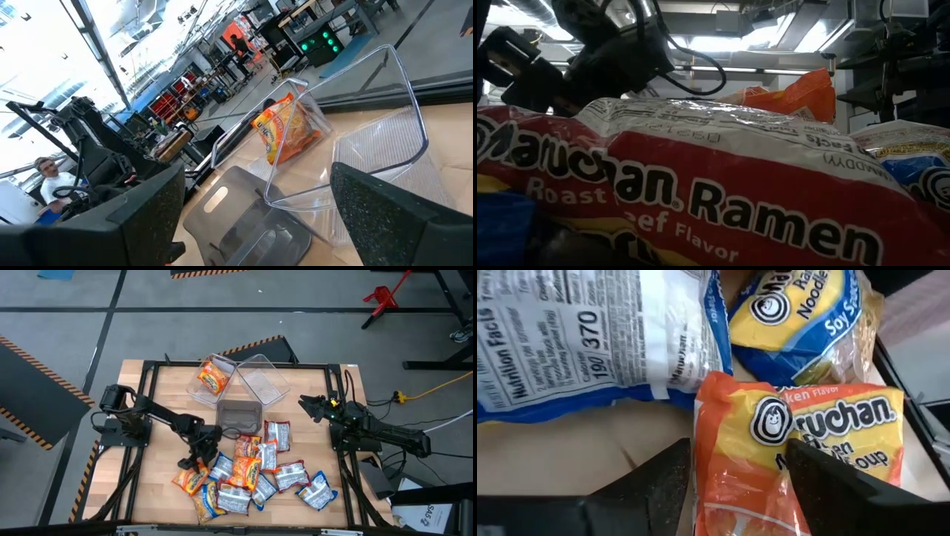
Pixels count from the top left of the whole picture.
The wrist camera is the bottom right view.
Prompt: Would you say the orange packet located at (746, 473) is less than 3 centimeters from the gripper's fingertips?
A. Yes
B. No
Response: A

